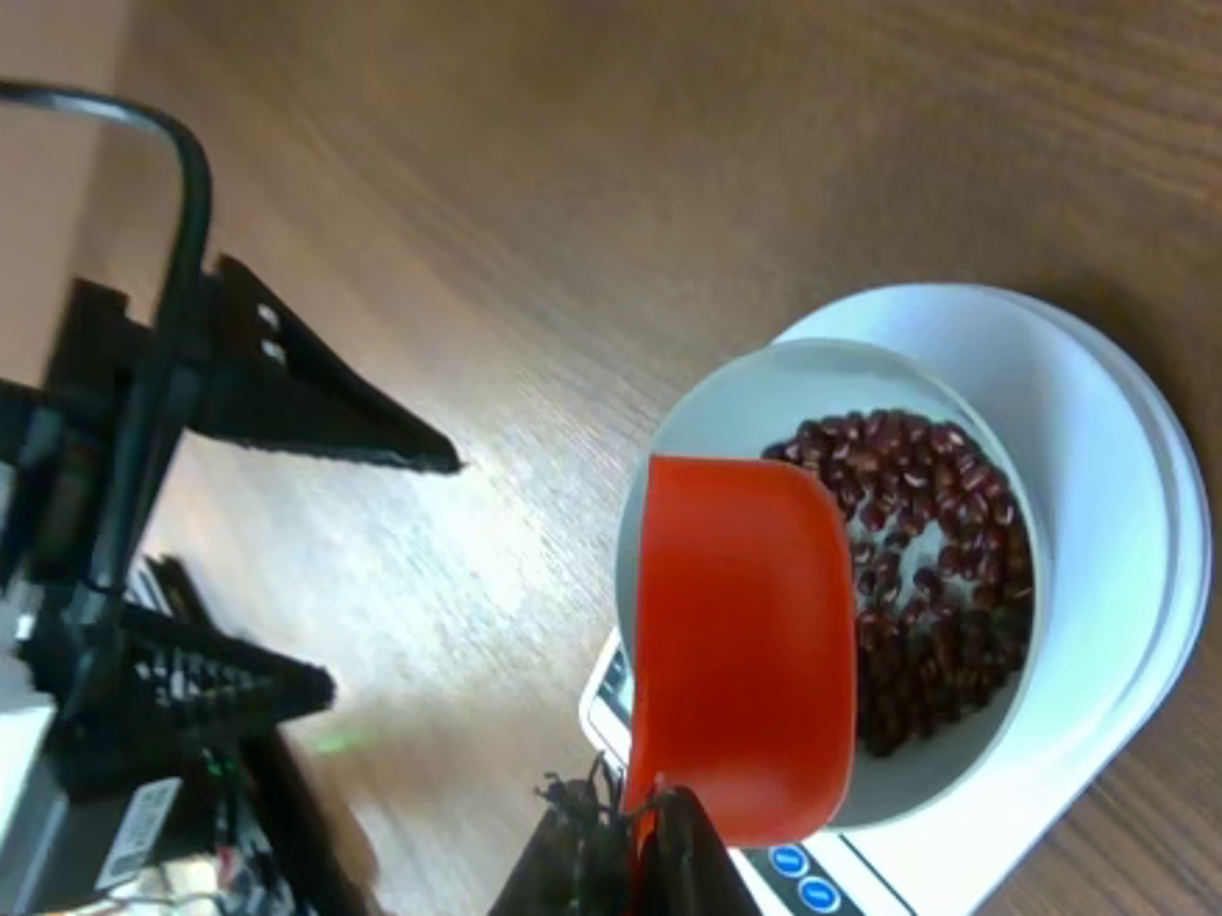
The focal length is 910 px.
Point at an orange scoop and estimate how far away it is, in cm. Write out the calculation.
Location: (744, 572)
Endpoints: (637, 646), (853, 659)
Size in pixels = √((853 − 637)² + (659 − 646)²) = 216 px
Actual size ≈ 2.8 cm
Distance = focal length × actual size ÷ size in pixels = 910 × 2.8 ÷ 216 = 11.8 cm
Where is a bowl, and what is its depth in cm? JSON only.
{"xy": [811, 377], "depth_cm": 24.5}
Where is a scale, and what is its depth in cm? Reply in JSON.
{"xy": [867, 892], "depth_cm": 27.8}
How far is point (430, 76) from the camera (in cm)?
47.7
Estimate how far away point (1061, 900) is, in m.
0.260
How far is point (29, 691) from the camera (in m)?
0.166
